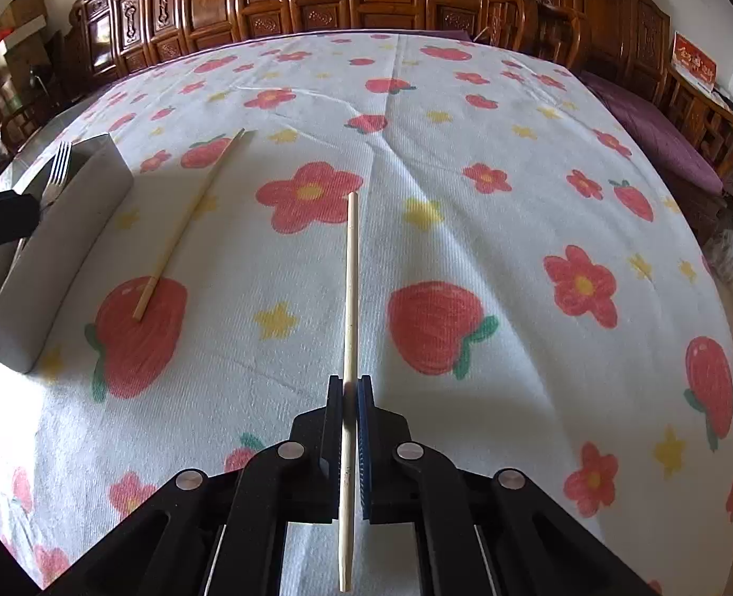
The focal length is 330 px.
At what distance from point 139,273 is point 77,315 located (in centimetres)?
5.9

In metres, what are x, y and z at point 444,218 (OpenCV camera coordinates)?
(0.047, -0.047, 0.186)

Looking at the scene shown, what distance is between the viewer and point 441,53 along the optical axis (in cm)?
37.6

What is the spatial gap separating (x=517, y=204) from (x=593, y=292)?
0.076 metres

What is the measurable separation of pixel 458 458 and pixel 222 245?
169 millimetres

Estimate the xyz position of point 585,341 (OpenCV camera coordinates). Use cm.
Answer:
(11.6, 2.2, 14.3)

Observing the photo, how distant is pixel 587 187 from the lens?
21.0 cm

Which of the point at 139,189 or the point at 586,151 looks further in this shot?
the point at 586,151

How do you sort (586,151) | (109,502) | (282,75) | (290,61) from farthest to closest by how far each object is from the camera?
1. (290,61)
2. (282,75)
3. (586,151)
4. (109,502)

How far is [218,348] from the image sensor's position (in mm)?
145

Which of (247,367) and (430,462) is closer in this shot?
(430,462)

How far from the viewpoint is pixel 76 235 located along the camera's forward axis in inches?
6.66

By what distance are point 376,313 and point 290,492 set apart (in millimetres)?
99

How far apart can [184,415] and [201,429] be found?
1.2 cm

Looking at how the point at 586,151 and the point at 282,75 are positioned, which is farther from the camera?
the point at 282,75

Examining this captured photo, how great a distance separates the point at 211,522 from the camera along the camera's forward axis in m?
0.058

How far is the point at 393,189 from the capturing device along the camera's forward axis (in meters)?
0.200

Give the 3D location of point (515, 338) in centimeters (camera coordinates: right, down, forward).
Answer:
(7.2, 1.9, 14.5)

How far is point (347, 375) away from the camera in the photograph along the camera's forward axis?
0.125m

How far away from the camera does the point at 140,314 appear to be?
153mm

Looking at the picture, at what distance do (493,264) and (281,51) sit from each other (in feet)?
1.618

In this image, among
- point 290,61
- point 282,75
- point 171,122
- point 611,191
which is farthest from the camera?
point 290,61

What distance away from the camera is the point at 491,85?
309 millimetres
